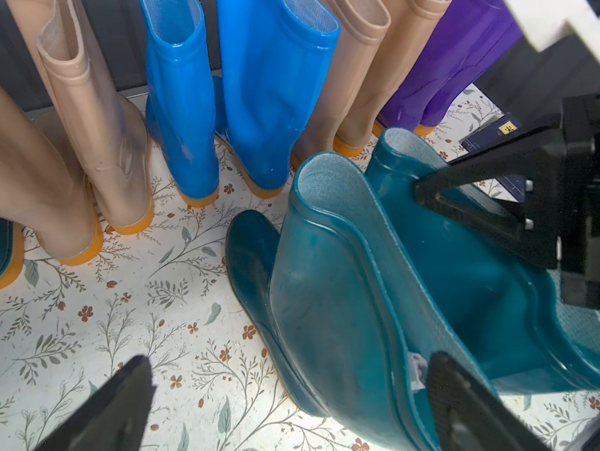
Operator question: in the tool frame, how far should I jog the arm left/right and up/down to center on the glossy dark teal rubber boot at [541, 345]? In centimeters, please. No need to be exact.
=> 14 cm to the right; 6 cm down.
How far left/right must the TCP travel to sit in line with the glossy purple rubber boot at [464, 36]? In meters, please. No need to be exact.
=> 0.22 m to the right.
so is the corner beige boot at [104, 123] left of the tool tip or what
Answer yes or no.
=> Yes.
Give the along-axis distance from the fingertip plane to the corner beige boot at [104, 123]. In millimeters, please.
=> 196 mm.
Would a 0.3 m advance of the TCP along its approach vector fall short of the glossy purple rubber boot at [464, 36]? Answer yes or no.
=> Yes.
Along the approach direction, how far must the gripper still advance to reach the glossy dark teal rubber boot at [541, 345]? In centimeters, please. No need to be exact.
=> 5 cm.
